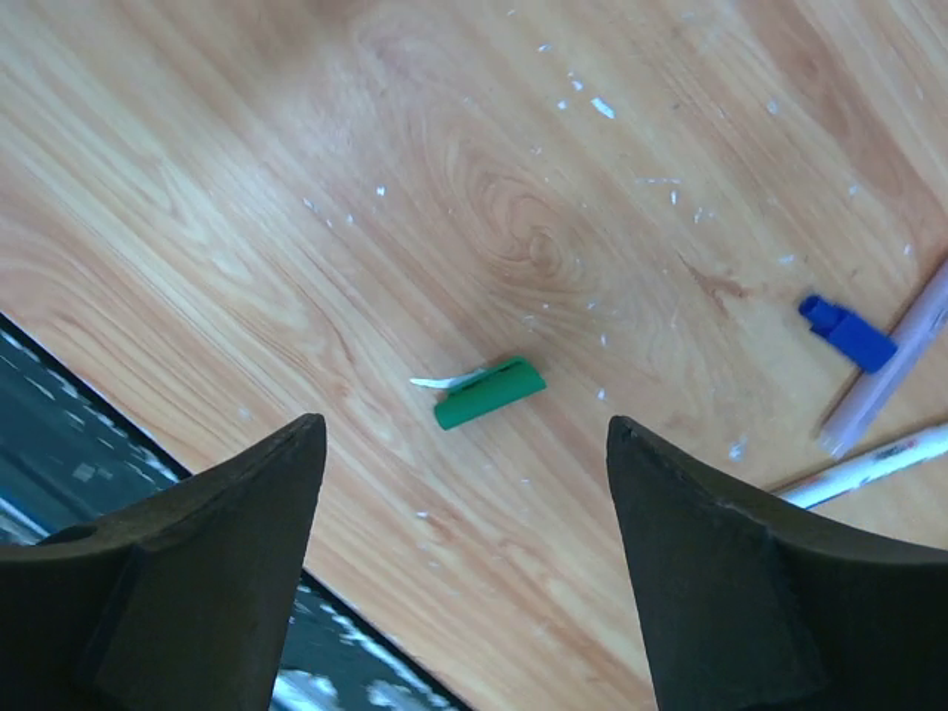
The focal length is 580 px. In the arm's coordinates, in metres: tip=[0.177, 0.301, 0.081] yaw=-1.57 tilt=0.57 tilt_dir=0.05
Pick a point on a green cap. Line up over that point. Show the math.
Green cap: pixel (489, 394)
Spot straight below the gripper: (458, 349)
Error right in the picture ≈ 0.012 m
Error up in the picture ≈ -0.014 m
Picture right, in the arm's axes = (cos(yaw), sin(yaw)) = (cos(-1.57), sin(-1.57)) = (0.001, -1.000)
Picture up, in the arm's axes = (-sin(yaw), cos(yaw)) = (1.000, 0.001)
Move = error right × picture right + error up × picture up = 0.012 × (0.001, -1.000) + (-0.014) × (1.000, 0.001) = (-0.014, -0.012) m
Goal = tip + move = (0.177, 0.301) + (-0.014, -0.012) = (0.163, 0.289) m
Length of the move = √((-0.014)² + (-0.012)²) = 0.018 m
Lined up to begin with (within 0.02 m)? 0.018 < 0.02, so yes
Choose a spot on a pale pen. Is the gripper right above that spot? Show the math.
Pale pen: pixel (896, 356)
Spot straight below the gripper: (458, 349)
Error right in the picture ≈ 0.153 m
Error up in the picture ≈ 0.004 m
Picture right, in the arm's axes = (cos(yaw), sin(yaw)) = (cos(-1.57), sin(-1.57)) = (0.001, -1.000)
Picture up, in the arm's axes = (-sin(yaw), cos(yaw)) = (1.000, 0.001)
Move = error right × picture right + error up × picture up = 0.153 × (0.001, -1.000) + 0.004 × (1.000, 0.001) = (0.004, -0.153) m
Goal = tip + move = (0.177, 0.301) + (0.004, -0.153) = (0.181, 0.148) m
Length of the move = √(0.004² + (-0.153)²) = 0.153 m
Lined up (within 0.02 m)? 0.153 ≥ 0.02, so no
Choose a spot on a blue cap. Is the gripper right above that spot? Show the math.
Blue cap: pixel (848, 332)
Spot straight below the gripper: (458, 349)
Error right in the picture ≈ 0.133 m
Error up in the picture ≈ 0.013 m
Picture right, in the arm's axes = (cos(yaw), sin(yaw)) = (cos(-1.57), sin(-1.57)) = (0.001, -1.000)
Picture up, in the arm's axes = (-sin(yaw), cos(yaw)) = (1.000, 0.001)
Move = error right × picture right + error up × picture up = 0.133 × (0.001, -1.000) + 0.013 × (1.000, 0.001) = (0.013, -0.133) m
Goal = tip + move = (0.177, 0.301) + (0.013, -0.133) = (0.190, 0.168) m
Length of the move = √(0.013² + (-0.133)²) = 0.134 m
Lined up (within 0.02 m)? 0.134 ≥ 0.02, so no
